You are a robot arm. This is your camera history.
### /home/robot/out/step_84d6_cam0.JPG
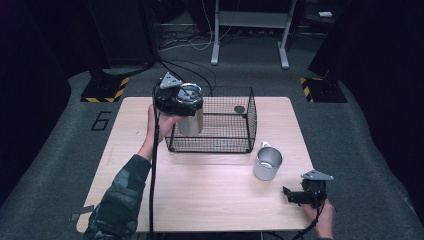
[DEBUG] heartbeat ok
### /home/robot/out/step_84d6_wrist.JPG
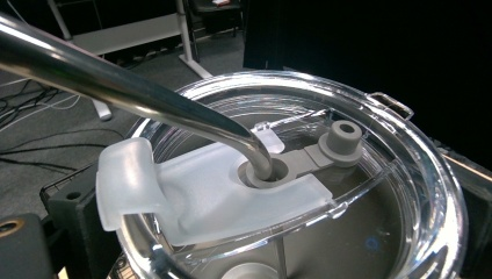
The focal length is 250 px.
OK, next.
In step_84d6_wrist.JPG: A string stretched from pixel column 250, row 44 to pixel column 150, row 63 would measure 1.05m.
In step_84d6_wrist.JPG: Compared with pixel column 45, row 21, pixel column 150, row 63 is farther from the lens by 0.62m.
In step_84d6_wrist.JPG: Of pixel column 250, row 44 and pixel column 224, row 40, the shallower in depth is pixel column 250, row 44.
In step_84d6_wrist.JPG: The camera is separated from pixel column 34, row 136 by 1.49m.
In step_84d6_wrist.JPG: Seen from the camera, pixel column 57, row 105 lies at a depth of 1.73m.
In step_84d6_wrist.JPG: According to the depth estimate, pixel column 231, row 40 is 2.47m from the camera.
